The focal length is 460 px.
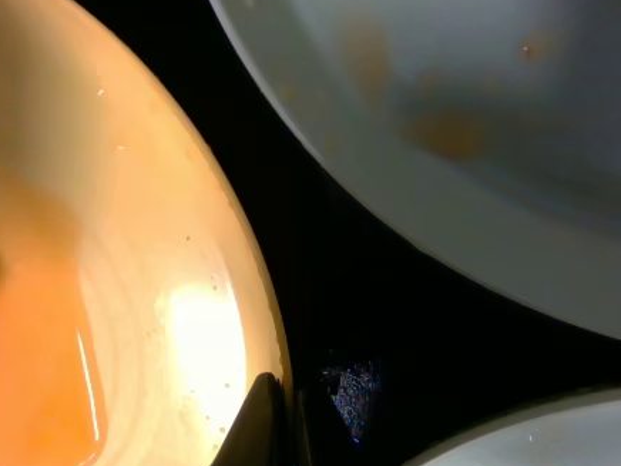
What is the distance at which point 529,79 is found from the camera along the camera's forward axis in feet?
0.266

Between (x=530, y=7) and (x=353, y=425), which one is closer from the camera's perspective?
(x=530, y=7)

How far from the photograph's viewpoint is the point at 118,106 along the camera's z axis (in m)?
0.096

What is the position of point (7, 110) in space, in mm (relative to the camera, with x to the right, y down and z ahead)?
(-71, -29, 102)

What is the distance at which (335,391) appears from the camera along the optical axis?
10.5 cm

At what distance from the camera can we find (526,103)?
0.082 m

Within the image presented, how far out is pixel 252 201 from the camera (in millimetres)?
97

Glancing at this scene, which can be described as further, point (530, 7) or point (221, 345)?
point (221, 345)

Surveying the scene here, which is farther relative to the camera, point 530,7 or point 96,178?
point 96,178

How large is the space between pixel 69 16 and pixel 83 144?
1.04 inches

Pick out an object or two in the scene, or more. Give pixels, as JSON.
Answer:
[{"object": "orange film", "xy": [9, 398]}]

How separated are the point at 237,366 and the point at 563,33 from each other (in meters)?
0.089

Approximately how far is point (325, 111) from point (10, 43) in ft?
0.236

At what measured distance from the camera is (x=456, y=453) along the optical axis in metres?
0.088

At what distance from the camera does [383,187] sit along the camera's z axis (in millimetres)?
89

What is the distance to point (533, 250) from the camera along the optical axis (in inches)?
3.35

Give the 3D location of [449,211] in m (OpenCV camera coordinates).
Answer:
(0.025, -0.004, 0.087)

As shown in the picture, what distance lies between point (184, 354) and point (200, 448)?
0.026 metres
